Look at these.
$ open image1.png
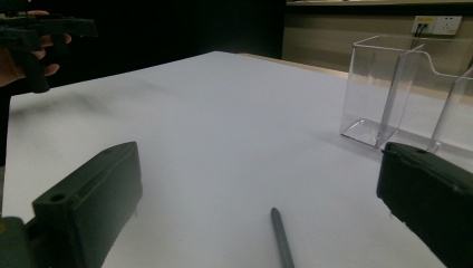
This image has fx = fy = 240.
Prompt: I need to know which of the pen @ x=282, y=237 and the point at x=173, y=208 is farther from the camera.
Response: point at x=173, y=208

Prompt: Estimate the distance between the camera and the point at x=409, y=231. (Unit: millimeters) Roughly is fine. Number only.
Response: 164

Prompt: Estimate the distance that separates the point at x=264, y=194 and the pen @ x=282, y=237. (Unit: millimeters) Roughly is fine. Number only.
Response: 43

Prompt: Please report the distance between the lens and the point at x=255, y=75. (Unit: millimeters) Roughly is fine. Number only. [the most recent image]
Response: 498

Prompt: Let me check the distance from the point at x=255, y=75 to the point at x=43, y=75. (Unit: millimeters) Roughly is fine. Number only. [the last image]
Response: 369

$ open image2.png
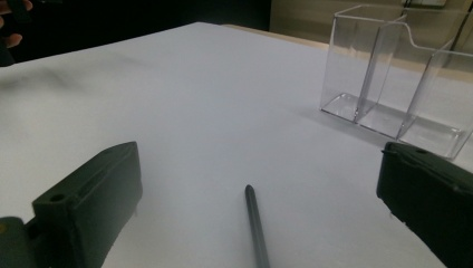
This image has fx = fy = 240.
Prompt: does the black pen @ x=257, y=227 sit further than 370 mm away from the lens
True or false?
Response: false

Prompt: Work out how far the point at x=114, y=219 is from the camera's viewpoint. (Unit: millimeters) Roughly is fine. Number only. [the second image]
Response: 71

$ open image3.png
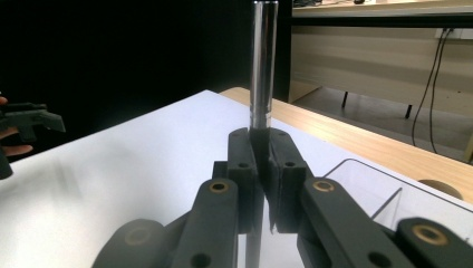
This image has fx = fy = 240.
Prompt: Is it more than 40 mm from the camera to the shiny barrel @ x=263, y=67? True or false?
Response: true

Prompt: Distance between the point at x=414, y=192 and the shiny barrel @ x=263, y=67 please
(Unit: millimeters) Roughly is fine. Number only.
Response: 156

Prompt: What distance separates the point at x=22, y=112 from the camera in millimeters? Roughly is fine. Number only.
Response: 368

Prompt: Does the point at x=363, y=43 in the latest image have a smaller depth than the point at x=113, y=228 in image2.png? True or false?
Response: false

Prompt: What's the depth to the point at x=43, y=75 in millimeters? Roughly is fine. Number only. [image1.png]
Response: 390

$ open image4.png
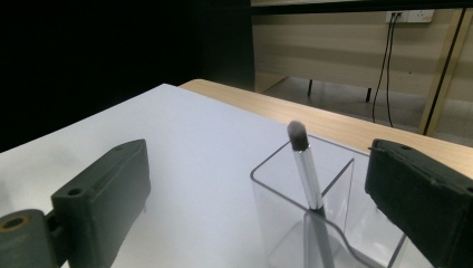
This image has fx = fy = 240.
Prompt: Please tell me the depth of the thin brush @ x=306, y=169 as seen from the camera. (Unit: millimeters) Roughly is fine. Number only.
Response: 110

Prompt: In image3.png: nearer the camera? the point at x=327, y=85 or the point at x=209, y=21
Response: point at x=209, y=21

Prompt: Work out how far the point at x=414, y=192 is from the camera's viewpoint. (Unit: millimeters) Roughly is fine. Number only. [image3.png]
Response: 169

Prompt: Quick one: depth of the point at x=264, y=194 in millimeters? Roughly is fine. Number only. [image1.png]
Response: 204

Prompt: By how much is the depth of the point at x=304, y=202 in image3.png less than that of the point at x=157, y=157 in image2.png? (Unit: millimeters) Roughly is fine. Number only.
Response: 154

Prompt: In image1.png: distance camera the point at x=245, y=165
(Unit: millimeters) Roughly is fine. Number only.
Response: 241

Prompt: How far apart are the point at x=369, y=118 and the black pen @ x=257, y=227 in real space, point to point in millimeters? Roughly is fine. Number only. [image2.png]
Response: 158

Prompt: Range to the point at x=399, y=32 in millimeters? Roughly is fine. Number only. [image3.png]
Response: 1213

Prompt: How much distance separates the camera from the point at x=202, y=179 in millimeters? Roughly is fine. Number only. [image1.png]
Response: 228

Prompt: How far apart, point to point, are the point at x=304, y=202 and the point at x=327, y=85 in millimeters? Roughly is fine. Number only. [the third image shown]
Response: 1764

